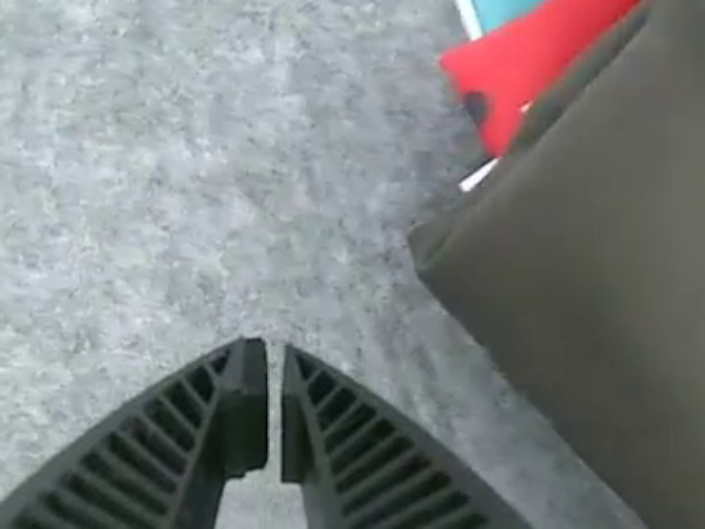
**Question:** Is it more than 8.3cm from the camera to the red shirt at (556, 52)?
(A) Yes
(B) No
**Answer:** (A)

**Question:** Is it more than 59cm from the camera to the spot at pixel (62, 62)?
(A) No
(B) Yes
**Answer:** (A)

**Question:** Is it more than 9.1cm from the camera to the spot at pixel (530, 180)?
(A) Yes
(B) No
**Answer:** (A)

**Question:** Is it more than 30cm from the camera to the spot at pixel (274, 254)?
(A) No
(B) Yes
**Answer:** (A)

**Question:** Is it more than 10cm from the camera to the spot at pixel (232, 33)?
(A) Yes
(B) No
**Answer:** (A)

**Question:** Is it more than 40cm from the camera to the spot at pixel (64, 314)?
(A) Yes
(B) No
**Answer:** (B)

